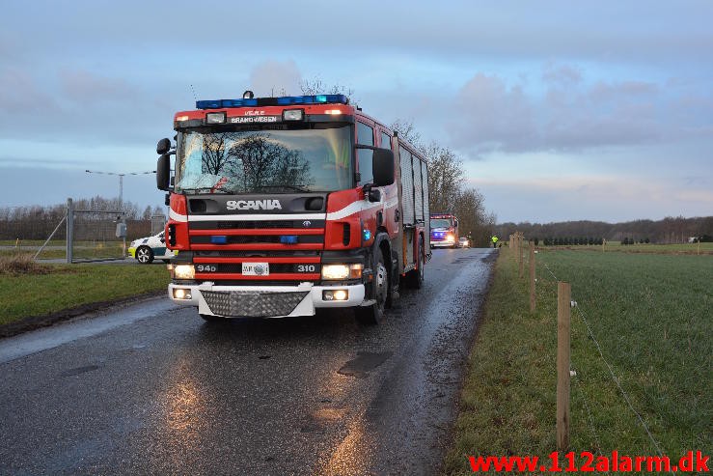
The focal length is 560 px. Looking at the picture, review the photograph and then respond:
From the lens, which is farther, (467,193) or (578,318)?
(467,193)

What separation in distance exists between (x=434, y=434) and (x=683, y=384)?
2.76m

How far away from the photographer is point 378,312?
8.02 metres

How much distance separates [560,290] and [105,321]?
7.34 meters

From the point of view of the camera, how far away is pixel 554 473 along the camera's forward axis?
128 inches

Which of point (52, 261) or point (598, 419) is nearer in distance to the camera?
point (598, 419)

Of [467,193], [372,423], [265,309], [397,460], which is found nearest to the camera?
[397,460]

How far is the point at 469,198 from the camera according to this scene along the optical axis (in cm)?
7062

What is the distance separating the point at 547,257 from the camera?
110 ft

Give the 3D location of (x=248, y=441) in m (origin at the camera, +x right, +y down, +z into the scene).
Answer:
(-0.75, 1.40, 3.88)

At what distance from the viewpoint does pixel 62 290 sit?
11.8 m

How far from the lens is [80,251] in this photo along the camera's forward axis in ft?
105

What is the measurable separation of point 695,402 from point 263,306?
14.6ft

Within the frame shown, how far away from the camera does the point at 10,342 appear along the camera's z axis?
23.3 ft

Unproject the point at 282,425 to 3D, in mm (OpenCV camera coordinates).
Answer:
(-554, 1395, 4191)

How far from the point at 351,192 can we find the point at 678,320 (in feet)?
19.6

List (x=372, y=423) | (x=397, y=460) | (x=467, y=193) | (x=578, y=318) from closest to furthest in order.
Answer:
(x=397, y=460), (x=372, y=423), (x=578, y=318), (x=467, y=193)

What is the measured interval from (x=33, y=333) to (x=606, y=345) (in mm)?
7455

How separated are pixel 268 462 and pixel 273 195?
3793 millimetres

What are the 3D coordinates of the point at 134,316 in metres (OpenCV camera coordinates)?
(-3.59, 1.27, 9.10)

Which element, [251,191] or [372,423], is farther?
[251,191]

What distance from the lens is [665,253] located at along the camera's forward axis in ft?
170

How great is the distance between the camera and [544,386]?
490cm
